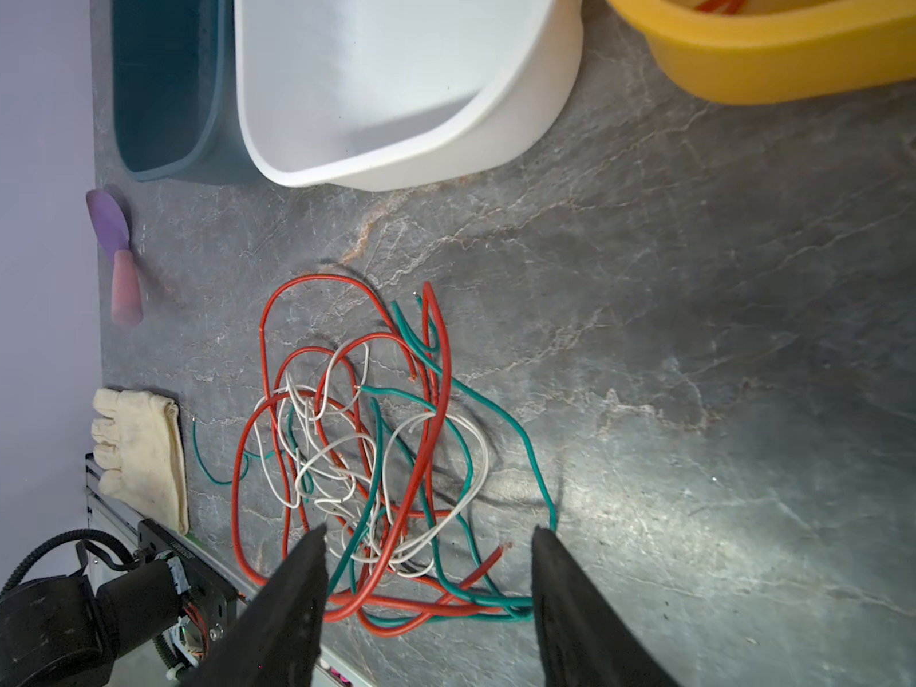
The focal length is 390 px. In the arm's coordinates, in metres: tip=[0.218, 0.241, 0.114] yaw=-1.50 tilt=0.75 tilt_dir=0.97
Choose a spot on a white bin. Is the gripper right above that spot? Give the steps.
White bin: pixel (526, 118)
Going straight down, the gripper lands at: (554, 441)
Gap right in the image ≈ 0.000 m
Gap up in the image ≈ 0.122 m
Image right, in the arm's axes = (cos(yaw), sin(yaw)) = (cos(-1.50), sin(-1.50)) = (0.071, -0.997)
Image up, in the arm's axes = (-sin(yaw), cos(yaw)) = (0.997, 0.071)
Move = gap right · image right + gap up · image up = 0.000 · (0.071, -0.997) + 0.122 · (0.997, 0.071) = (0.122, 0.009) m
New position = tip + move = (0.218, 0.241) + (0.122, 0.009) = (0.340, 0.250) m
Length of the move = √(0.122² + 0.009²) = 0.122 m
Lined up (within 0.02 m)? 0.122 ≥ 0.02, so no
